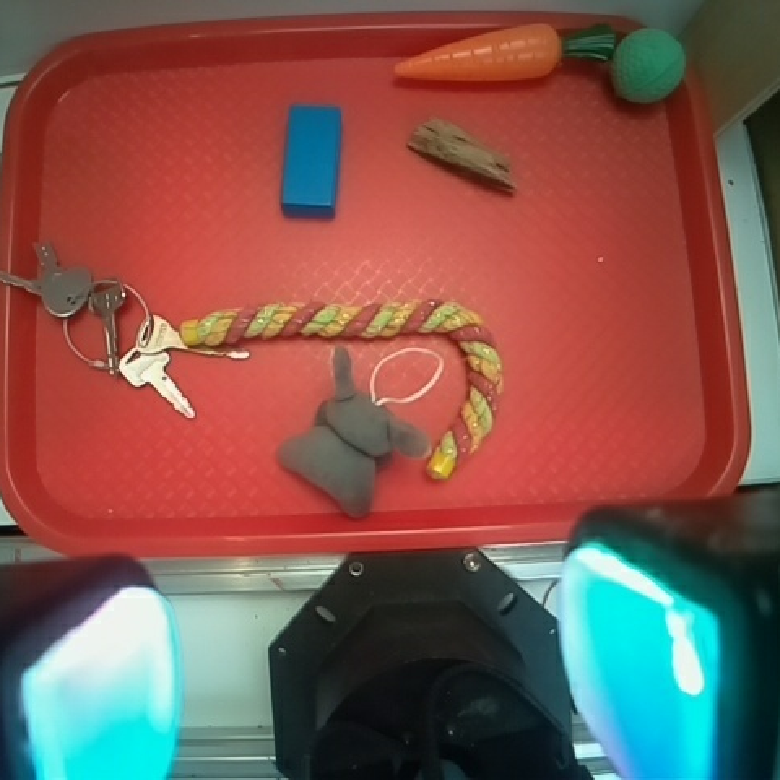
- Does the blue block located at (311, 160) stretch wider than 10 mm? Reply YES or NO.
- YES
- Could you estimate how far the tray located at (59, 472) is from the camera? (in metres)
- 0.282 m
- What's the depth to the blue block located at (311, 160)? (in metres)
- 0.289 m
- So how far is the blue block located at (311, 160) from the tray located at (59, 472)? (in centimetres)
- 21.7 cm
